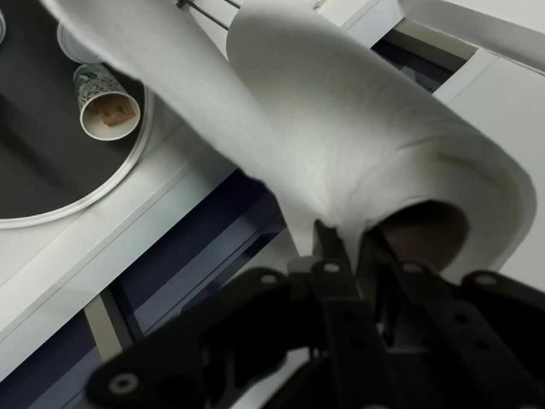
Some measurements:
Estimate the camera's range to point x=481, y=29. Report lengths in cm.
Approximately 76.6 cm.
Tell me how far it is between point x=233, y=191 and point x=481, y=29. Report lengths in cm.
Approximately 59.2 cm.
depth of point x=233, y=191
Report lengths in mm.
Approximately 1043 mm.
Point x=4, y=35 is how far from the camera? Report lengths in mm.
Approximately 626 mm.
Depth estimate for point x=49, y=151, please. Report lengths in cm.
Approximately 75.3 cm.
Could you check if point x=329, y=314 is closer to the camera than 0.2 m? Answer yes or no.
Yes.
